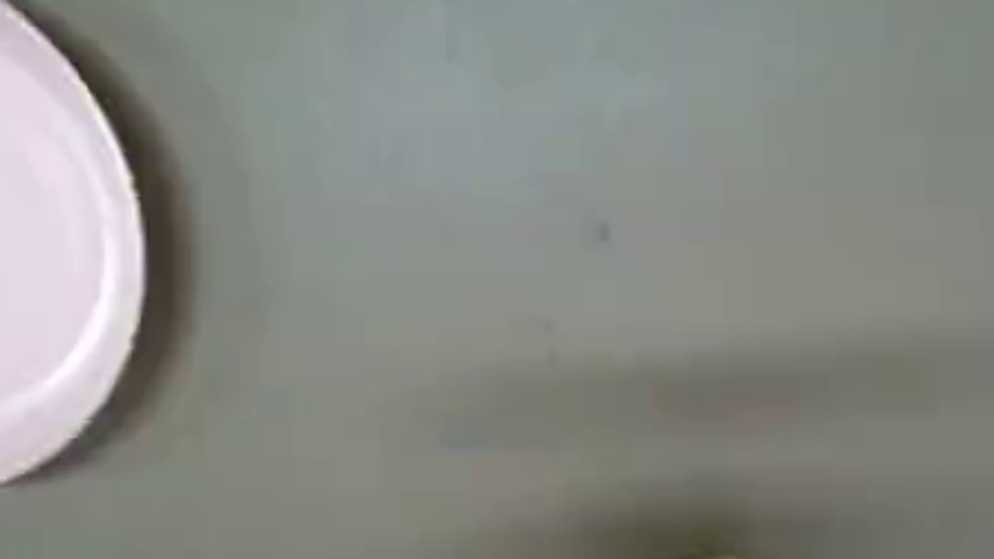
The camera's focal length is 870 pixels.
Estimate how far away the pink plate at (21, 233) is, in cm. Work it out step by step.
Physical span ≈ 16.7 cm
Edges: (21, 16), (21, 472)
Span in the image = 472 - 16 = 456 px
Depth = focal length * physical span / span in the image = 870 * 16.7 / 456 = 31.9 cm
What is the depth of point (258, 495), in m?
0.35
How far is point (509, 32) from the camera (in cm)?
31.3
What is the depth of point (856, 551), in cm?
34.9
